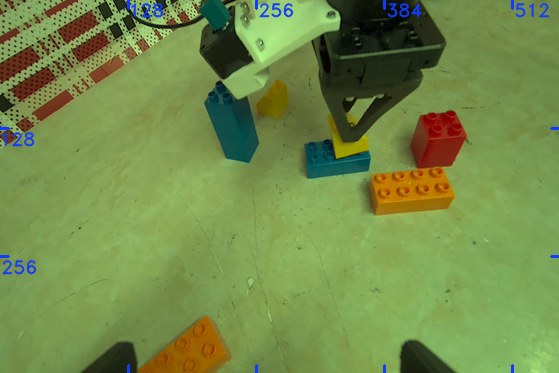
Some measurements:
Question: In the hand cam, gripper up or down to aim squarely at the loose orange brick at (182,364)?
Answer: down

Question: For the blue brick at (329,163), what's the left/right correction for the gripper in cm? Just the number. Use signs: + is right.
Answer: 6.5

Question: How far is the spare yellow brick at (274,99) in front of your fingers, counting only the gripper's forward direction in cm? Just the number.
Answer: 29.1

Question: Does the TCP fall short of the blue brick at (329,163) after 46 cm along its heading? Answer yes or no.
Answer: No.

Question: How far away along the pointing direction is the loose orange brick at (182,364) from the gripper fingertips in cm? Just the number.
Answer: 6.6

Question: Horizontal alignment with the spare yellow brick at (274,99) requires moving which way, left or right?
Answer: right

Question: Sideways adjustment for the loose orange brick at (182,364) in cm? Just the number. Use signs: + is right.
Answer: -6.0

